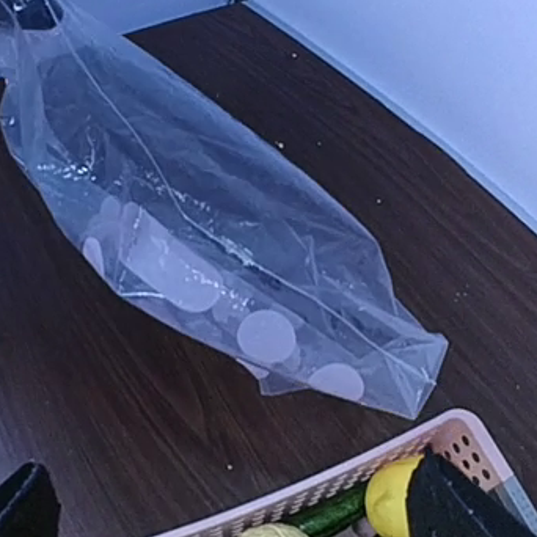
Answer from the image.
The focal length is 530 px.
In the end effector frame, the vertical misalignment between the approach axis and the green vegetable @ (333,515) is 9.4 inches down.
For the jaws to point directly at the yellow lemon @ (390,484), the camera frame direction is down.
The distance between the lens and the yellow lemon @ (390,484) is 12.2 inches.
The green vegetable @ (333,515) sits 12.8 inches from the camera.
Moving straight along its axis, the tool tip reaches the level of the basket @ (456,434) after 7.0 inches.
